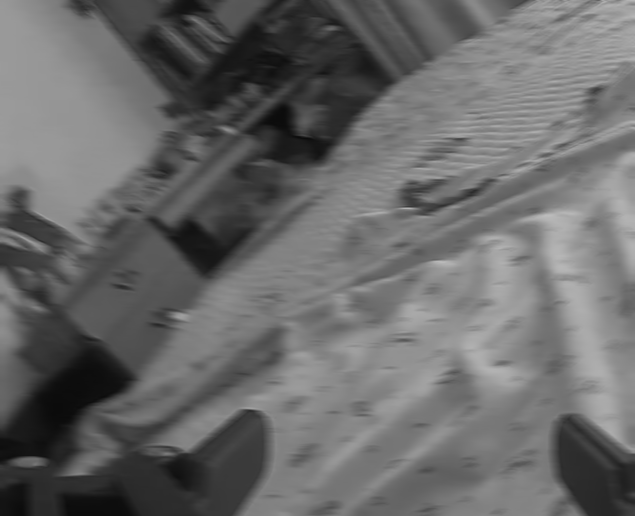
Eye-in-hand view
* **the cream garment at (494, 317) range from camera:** 0.3 metres
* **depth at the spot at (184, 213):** 2.0 metres
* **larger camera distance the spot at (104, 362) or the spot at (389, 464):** The spot at (104, 362)
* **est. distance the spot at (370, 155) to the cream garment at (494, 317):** 0.9 metres
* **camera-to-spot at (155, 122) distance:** 2.7 metres
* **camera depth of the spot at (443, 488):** 0.3 metres
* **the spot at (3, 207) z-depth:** 2.1 metres
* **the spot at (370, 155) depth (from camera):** 1.2 metres
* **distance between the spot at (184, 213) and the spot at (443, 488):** 1.8 metres
